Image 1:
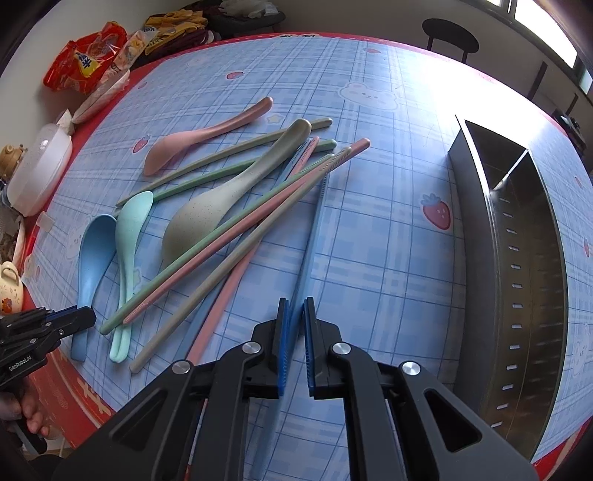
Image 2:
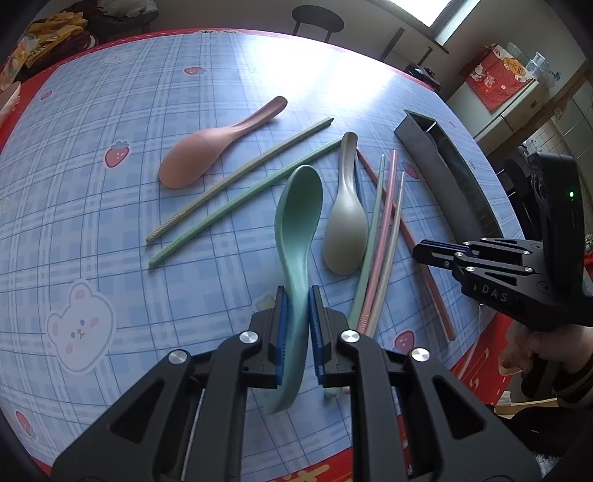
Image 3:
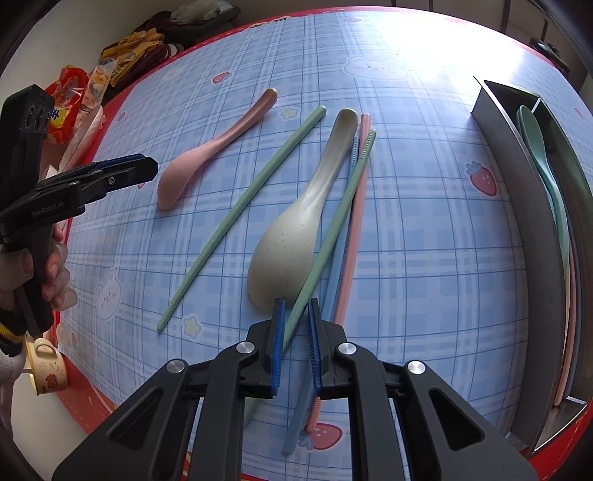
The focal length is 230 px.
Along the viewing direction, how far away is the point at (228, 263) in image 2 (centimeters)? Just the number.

14.2

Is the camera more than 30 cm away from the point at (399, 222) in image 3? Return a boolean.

False

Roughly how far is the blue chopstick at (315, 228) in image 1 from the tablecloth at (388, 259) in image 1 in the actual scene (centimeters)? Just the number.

5.1

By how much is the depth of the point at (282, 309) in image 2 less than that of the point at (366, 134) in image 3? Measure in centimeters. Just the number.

4.8

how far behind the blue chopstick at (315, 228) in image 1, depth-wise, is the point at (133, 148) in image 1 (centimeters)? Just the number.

6.9

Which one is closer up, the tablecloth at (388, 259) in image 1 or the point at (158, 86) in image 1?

tablecloth at (388, 259) in image 1

